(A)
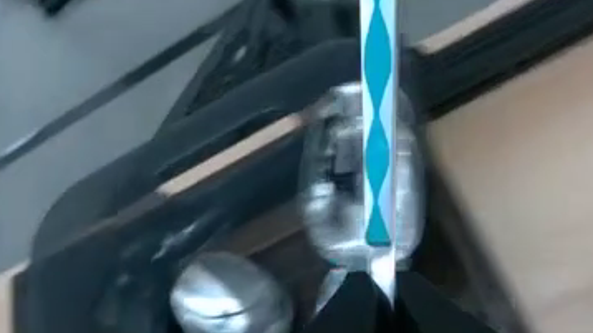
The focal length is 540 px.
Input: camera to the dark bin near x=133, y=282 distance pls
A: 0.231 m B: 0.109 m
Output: A: 0.231 m
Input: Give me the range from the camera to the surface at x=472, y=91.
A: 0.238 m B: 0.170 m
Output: A: 0.238 m
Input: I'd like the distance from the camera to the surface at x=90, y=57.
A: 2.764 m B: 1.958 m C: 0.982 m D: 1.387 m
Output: B: 1.958 m
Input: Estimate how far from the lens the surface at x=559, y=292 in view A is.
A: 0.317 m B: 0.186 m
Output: B: 0.186 m
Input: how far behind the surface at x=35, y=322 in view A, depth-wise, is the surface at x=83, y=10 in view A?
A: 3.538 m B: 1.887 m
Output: B: 1.887 m
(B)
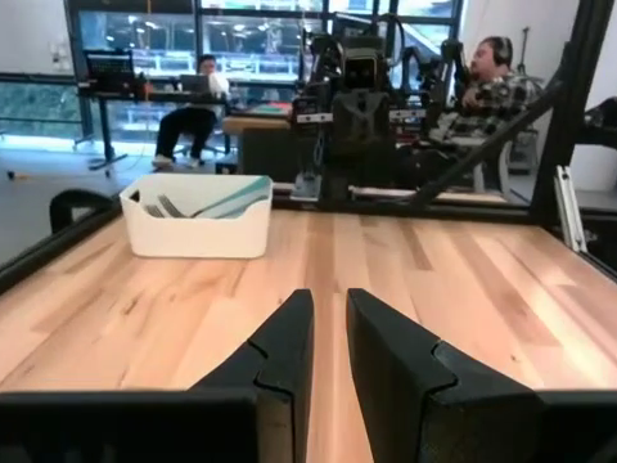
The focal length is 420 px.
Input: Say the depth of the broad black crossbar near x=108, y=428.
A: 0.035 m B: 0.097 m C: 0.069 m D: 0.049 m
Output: A: 0.035 m
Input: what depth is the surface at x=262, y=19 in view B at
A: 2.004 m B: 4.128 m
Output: B: 4.128 m
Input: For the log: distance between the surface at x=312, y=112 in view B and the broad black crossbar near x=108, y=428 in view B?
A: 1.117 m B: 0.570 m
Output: B: 0.570 m
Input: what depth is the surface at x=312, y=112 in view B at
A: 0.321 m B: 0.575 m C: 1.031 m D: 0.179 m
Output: B: 0.575 m
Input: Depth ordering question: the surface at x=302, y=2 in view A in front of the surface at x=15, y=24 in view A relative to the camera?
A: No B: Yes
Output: B: Yes
